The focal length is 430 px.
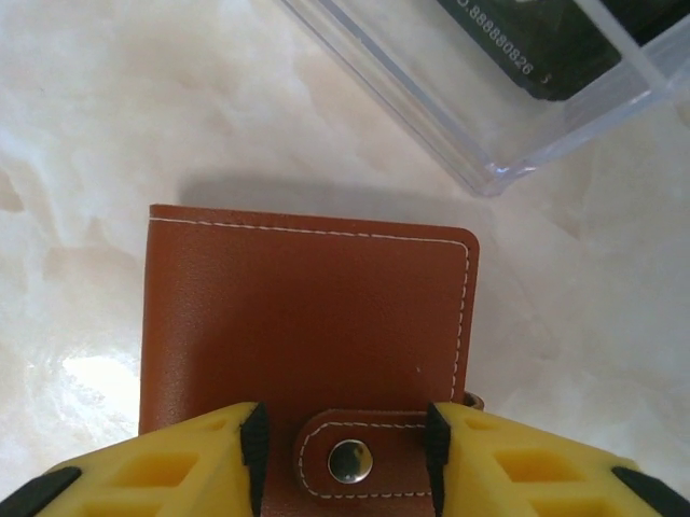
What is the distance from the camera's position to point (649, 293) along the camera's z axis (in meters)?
0.12

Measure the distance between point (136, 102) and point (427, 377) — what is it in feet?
0.31

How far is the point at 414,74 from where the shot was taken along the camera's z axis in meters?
0.11

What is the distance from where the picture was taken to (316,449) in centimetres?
8.9

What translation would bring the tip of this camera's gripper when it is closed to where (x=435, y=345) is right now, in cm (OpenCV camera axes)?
(1.9, -1.7, 0.0)

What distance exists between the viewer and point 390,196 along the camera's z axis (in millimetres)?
110

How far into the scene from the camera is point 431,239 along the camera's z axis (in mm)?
92

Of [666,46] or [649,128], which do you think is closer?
[666,46]

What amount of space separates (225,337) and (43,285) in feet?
0.17

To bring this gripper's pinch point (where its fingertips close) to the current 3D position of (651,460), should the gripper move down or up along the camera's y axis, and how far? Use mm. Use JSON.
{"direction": "down", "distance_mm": 22}

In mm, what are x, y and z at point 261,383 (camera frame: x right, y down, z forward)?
(-18, 26, 90)

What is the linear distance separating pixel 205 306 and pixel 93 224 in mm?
41

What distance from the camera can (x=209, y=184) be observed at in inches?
4.18

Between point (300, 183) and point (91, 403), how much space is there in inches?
3.06

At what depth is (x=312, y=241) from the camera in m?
0.09

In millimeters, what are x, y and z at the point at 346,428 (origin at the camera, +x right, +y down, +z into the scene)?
(0, 35, 90)

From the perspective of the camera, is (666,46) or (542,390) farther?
(542,390)

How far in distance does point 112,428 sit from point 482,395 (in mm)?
98

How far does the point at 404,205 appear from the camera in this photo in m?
0.11

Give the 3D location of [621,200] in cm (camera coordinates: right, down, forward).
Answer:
(7.6, -1.7, 11.5)

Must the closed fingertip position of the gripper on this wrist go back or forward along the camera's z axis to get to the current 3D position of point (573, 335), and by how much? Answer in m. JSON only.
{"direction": "forward", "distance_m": 0.024}

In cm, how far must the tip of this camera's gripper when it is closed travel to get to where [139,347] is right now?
5.7

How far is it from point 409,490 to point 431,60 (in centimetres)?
10.3

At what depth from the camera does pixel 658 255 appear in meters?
0.12

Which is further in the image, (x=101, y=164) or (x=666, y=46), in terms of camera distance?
(x=101, y=164)
